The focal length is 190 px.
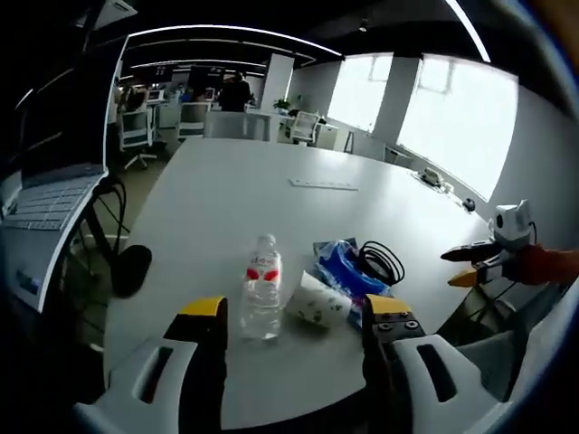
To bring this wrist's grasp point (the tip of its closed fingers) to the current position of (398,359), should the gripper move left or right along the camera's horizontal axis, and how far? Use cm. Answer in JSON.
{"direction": "right", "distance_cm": 4.0}

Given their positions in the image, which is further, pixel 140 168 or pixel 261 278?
pixel 140 168

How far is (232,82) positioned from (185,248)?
2.728 metres

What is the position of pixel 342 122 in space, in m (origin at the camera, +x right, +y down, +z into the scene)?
(1.031, -2.041, 3.773)

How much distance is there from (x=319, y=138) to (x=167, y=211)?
3.486m

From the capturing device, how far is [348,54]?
3199 millimetres

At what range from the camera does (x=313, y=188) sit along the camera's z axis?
650 millimetres

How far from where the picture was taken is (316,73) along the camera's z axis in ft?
14.719

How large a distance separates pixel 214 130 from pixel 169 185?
70.2 cm

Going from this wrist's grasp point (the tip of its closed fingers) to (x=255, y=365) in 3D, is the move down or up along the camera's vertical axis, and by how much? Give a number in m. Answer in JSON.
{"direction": "down", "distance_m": 0.135}

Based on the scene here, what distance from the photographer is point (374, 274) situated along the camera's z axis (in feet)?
1.061

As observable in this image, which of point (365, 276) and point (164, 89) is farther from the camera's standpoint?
point (164, 89)

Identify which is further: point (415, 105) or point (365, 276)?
point (415, 105)

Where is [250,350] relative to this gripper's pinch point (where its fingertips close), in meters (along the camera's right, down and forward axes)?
(-0.055, 0.122, 0.070)

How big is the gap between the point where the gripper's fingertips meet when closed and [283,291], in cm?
17.9

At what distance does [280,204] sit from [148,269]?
35.6 centimetres

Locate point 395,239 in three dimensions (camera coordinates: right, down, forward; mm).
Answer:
(291, 70, 499)

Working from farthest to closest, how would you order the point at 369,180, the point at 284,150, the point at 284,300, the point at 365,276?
the point at 284,150
the point at 369,180
the point at 365,276
the point at 284,300

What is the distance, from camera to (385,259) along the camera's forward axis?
0.388m

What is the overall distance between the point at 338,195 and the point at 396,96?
303.9 centimetres

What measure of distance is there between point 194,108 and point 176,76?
5.577 ft

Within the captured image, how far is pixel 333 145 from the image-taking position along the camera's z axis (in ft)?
11.829

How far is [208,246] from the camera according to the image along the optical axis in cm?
32.6

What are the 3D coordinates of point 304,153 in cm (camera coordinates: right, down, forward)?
(4.9, -34.4, 102.4)

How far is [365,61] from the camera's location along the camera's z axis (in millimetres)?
2910

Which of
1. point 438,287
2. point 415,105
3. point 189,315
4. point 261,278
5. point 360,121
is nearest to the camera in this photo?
point 189,315

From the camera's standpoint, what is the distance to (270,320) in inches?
8.81
